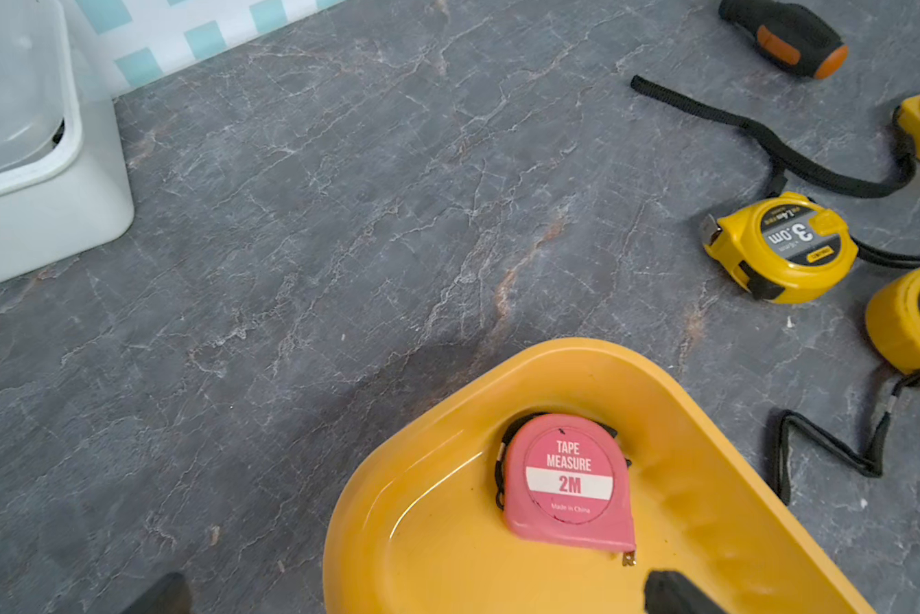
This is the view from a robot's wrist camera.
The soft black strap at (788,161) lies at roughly 0.30 metres from the camera.
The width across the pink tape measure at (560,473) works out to 0.06 metres.
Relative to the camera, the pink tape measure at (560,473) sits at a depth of 0.22 metres.
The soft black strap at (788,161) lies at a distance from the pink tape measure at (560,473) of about 0.26 metres.
